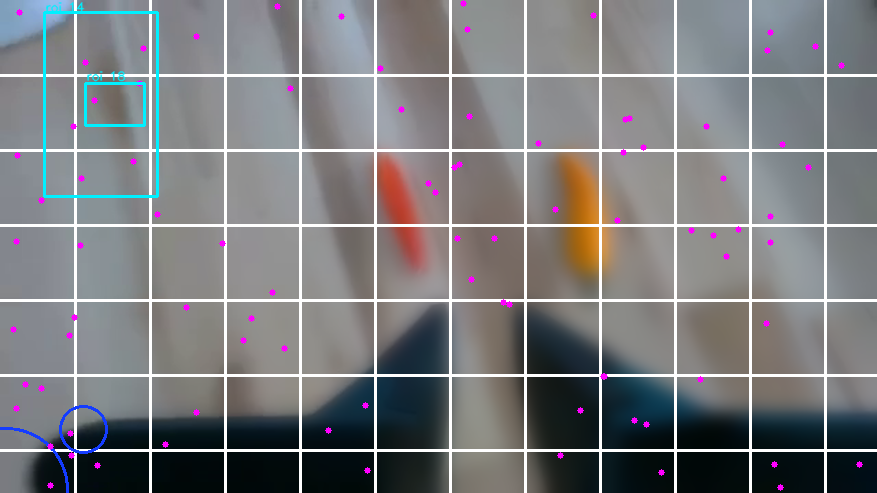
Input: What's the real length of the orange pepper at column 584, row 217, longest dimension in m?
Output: I'd put the orange pepper at column 584, row 217 at 0.063 metres.
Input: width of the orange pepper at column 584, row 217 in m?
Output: Something like 0.017 metres.
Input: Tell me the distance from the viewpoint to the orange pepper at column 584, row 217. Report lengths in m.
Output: Around 0.189 metres.
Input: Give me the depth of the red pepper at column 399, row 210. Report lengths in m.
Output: The red pepper at column 399, row 210 sits about 0.199 metres away.
